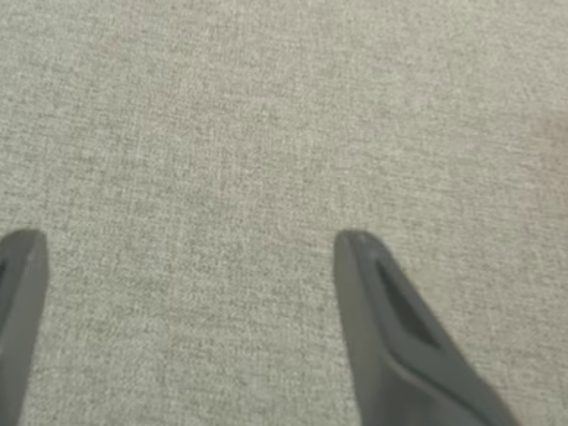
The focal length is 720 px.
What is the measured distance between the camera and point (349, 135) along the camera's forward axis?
0.227m

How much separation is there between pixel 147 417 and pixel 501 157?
0.144m

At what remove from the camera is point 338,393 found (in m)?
0.168

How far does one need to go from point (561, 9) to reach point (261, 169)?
18.9cm

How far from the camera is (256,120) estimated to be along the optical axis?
22.2 cm

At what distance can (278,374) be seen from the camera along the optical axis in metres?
0.166

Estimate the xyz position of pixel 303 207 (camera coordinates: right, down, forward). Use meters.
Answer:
(0.005, -0.002, 0.202)

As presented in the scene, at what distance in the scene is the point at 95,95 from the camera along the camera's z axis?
0.211 m

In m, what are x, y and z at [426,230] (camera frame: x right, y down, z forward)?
(0.039, 0.004, 0.208)

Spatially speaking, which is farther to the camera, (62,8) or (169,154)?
(62,8)

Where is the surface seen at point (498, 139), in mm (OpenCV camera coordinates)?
(69, -24, 245)

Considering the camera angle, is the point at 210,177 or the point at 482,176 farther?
the point at 482,176

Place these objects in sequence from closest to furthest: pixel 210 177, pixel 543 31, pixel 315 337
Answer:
pixel 315 337
pixel 210 177
pixel 543 31

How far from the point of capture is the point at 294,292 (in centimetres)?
18.2

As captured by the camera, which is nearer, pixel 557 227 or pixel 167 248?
pixel 167 248

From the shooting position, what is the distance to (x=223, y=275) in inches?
7.07

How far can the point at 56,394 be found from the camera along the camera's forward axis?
0.149 metres

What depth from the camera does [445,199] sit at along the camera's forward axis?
0.717ft

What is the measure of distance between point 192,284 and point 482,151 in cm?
11.2

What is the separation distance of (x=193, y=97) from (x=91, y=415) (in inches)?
4.33

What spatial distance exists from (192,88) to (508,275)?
0.353 ft

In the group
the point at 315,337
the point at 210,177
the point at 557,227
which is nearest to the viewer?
the point at 315,337

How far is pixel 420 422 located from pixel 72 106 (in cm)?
15.8
